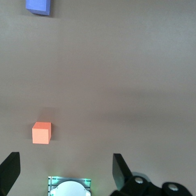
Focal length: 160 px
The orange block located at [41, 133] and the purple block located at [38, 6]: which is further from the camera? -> orange block
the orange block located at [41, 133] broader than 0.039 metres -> Yes
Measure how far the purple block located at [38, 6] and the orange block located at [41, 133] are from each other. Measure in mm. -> 419
